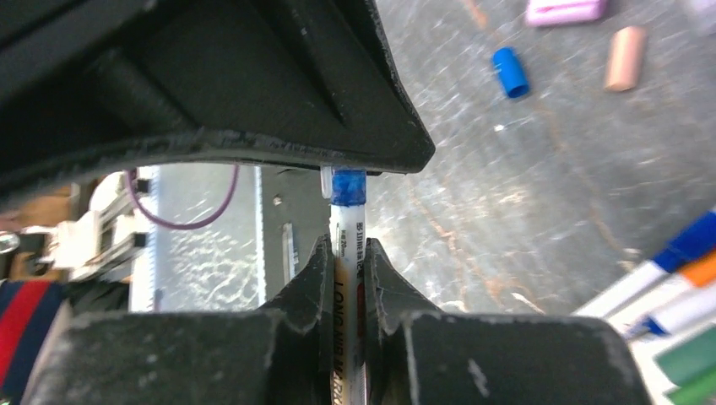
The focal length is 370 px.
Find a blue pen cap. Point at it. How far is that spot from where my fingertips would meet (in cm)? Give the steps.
Where the fingertips would meet: at (352, 244), depth ≈ 15.0 cm
Blue pen cap: at (511, 73), depth ≈ 23.0 cm
Ahead = object depth - fingertip depth = 23.0 - 15.0 = 8.0 cm
Right of the fingertips ≈ 10.0 cm
Down from the fingertips ≈ -9.9 cm
Straight-line distance = sqrt(ahead^2 + right^2 + down^2) = sqrt(8.0^2 + 10.0^2 + (-9.9)^2) = 16.2 cm
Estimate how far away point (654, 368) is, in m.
0.166
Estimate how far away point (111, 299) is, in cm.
82.3
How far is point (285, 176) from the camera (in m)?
0.401
